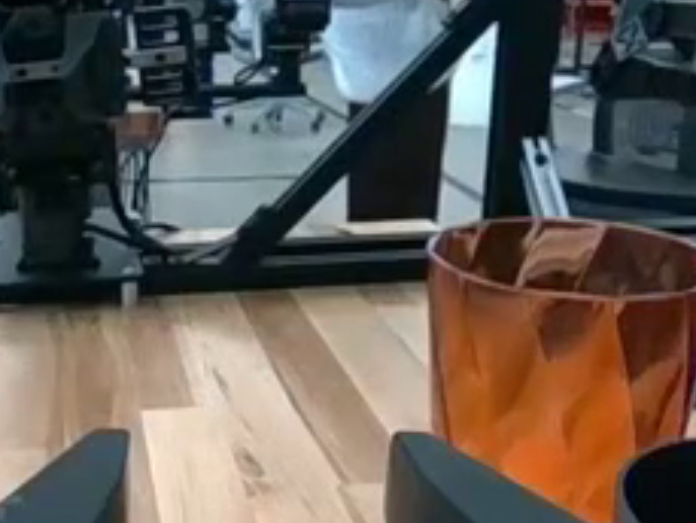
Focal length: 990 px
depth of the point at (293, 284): 80.2 cm
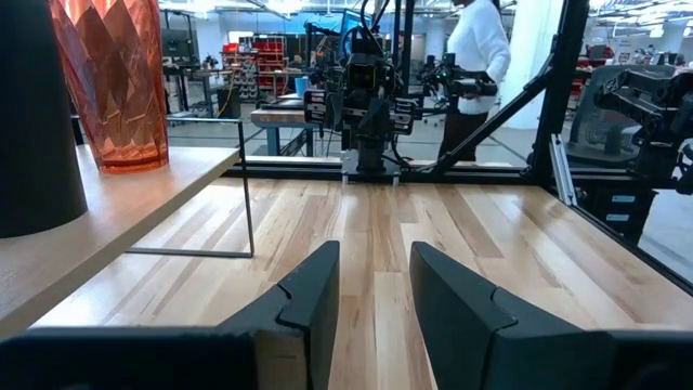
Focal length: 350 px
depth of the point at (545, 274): 43.2 cm
